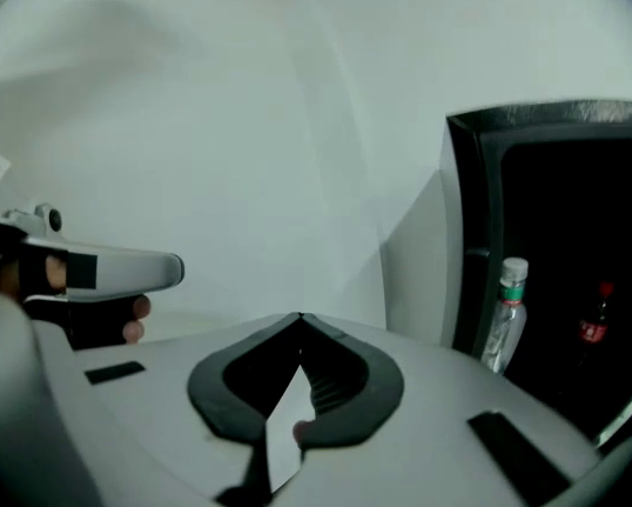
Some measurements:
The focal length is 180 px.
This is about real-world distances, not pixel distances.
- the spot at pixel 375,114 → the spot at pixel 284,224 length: 39.7 cm
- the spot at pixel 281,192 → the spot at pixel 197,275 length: 26.5 cm
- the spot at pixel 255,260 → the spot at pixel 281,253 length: 7.2 cm
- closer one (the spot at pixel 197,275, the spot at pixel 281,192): the spot at pixel 197,275
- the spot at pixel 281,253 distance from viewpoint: 42.0 cm
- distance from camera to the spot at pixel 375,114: 39.3 cm
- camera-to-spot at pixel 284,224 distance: 42.4 cm
